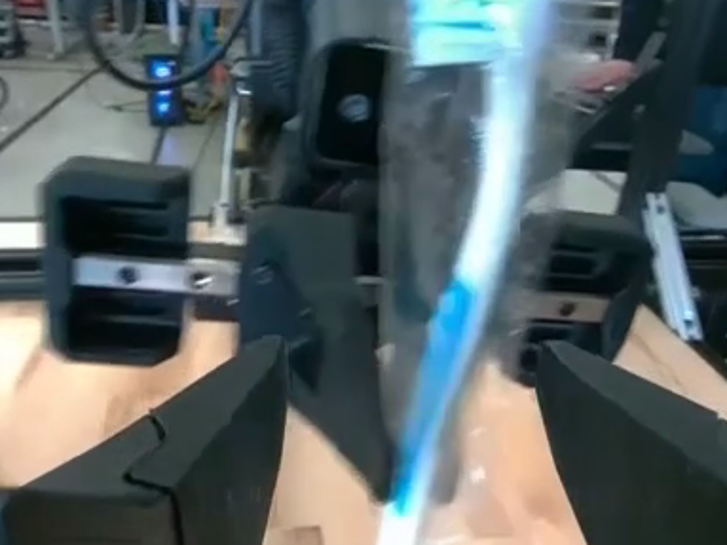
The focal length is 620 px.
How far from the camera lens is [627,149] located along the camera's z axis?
2.084 feet

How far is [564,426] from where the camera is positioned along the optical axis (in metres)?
0.10

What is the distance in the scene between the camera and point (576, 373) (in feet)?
0.30

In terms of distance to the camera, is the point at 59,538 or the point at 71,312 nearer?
the point at 59,538

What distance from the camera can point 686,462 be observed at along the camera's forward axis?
6.6cm

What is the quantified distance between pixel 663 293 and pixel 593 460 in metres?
0.61

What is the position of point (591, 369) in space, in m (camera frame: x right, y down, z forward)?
(0.034, 0.014, 0.093)

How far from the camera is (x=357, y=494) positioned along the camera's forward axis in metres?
0.41

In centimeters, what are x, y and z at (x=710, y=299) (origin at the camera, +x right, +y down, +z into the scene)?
(40.2, 3.0, 71.1)

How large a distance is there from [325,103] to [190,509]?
6.06 inches

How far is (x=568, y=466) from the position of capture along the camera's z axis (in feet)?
0.31

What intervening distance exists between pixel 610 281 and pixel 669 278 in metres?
0.46

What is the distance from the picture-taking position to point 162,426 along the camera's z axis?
7.2cm

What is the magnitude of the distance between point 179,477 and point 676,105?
0.63 m

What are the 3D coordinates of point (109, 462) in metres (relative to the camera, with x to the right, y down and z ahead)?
(-0.026, 0.020, 0.064)

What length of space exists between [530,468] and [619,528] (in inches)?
16.60

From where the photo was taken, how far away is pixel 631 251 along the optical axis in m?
0.22

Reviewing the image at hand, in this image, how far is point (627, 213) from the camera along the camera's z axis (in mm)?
645

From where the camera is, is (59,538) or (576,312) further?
(576,312)

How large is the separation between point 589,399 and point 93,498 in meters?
0.07
